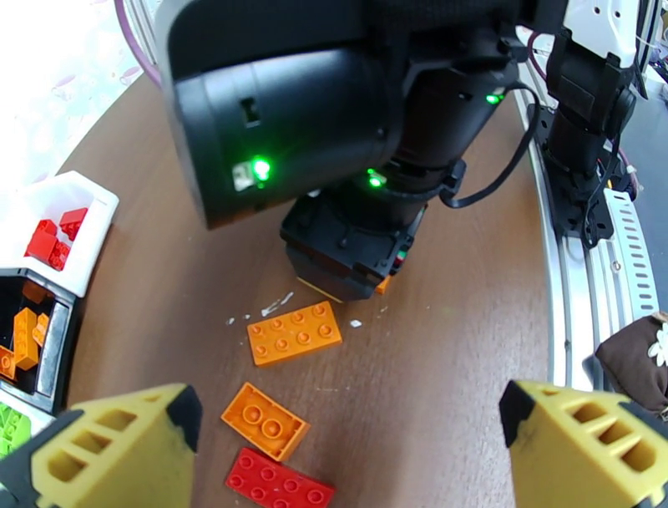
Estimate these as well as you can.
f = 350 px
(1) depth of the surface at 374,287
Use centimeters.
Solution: Close to 18.7 centimeters.
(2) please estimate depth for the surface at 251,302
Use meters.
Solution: 0.268 meters or so.
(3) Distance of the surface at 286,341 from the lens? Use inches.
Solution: I'd estimate 9.2 inches.
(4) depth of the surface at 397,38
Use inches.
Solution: Around 3.0 inches.
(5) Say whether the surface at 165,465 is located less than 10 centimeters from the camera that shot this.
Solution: yes
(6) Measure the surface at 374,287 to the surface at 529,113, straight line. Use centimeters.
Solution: About 33.8 centimeters apart.
